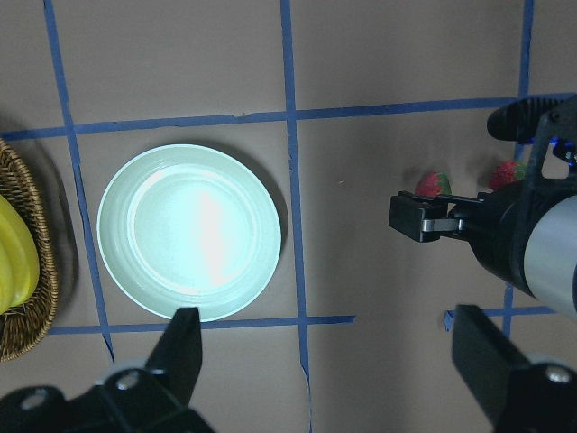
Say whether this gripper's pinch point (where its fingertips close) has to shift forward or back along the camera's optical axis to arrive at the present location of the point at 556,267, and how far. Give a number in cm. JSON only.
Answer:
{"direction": "forward", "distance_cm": 6.5}

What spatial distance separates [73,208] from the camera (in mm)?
470

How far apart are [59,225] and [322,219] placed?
11.61 inches

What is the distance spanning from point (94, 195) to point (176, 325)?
38.9cm

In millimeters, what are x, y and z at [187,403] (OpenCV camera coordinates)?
(-34, 59, 131)

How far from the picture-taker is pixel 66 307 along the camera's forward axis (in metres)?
0.500

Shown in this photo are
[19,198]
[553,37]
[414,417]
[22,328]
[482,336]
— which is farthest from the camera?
[414,417]

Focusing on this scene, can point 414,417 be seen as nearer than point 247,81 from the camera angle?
No

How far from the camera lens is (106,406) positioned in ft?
0.299

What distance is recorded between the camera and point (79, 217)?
47.2cm

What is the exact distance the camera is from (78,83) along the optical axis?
43.6cm

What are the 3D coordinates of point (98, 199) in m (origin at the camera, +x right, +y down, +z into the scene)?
(-0.217, -0.017, 0.466)

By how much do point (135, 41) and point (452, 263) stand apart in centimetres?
41.1

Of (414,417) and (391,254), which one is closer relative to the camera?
(391,254)

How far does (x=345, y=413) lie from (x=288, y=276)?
0.643 ft

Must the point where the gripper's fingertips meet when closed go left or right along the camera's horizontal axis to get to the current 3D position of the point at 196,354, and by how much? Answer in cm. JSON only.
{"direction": "left", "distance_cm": 4.4}

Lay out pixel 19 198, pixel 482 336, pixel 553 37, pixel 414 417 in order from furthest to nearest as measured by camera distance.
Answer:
pixel 414 417, pixel 19 198, pixel 553 37, pixel 482 336

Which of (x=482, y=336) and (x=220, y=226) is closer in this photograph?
(x=482, y=336)

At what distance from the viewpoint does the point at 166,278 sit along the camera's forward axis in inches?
18.90

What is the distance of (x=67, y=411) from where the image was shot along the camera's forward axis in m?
0.095

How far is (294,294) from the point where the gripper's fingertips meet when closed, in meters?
0.334

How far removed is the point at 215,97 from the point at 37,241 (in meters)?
0.251

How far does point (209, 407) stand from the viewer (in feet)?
1.735

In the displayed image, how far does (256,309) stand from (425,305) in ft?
0.646

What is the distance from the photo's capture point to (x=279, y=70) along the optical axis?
0.428m

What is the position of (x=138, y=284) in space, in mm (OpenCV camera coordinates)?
(-177, 79, 476)

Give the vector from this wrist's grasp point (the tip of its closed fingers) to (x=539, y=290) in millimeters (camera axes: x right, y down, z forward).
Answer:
(128, 4, 82)
